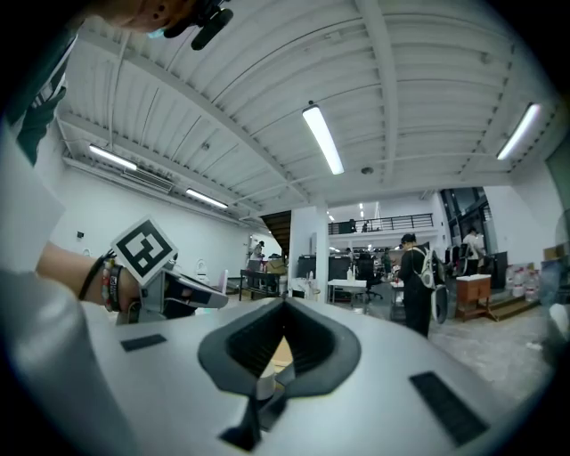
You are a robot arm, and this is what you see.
### I need to know which is nearer the camera, pixel [367, 276] or pixel [305, 230]. Tell me briefly.
Pixel [367, 276] is nearer the lens.

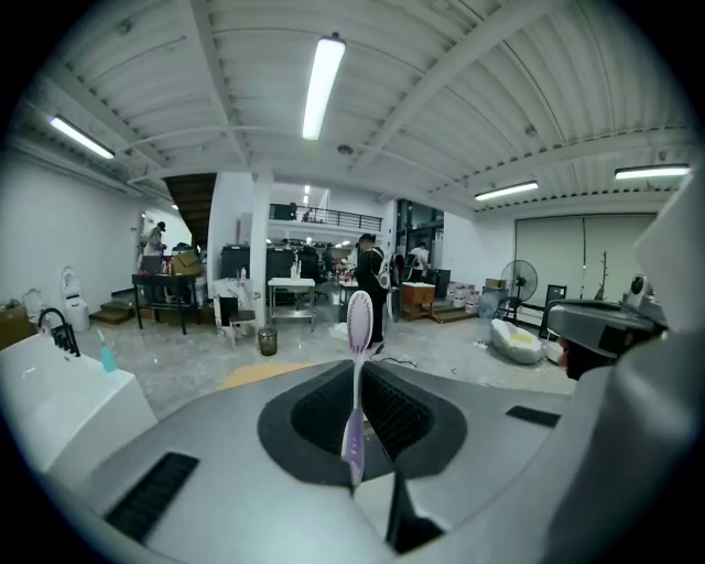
### I need to know which is nearer the camera, pixel [310, 311] or pixel [257, 252]. Tell me briefly.
Pixel [257, 252] is nearer the lens.

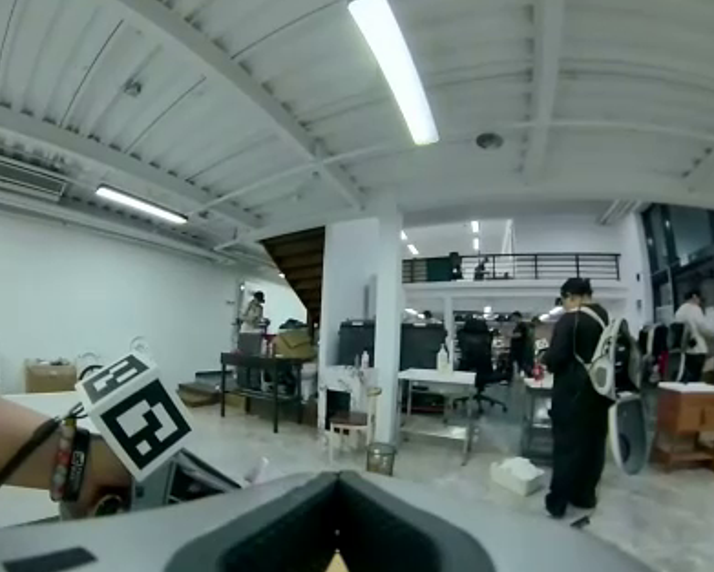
### I need to know which is nearer the camera, pixel [395, 278] or pixel [501, 459]. Tell me briefly.
Pixel [501, 459] is nearer the lens.

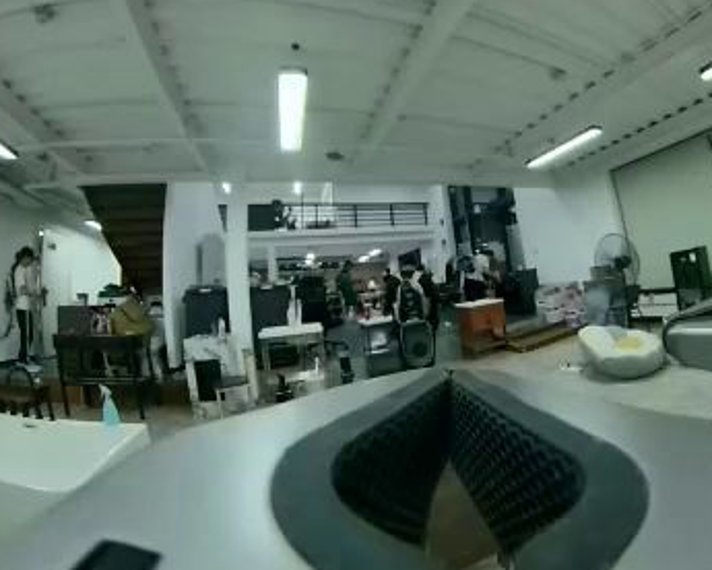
### I need to know which is nearer the camera, pixel [541, 356] or pixel [554, 153]. Tell me briefly.
Pixel [554, 153] is nearer the lens.

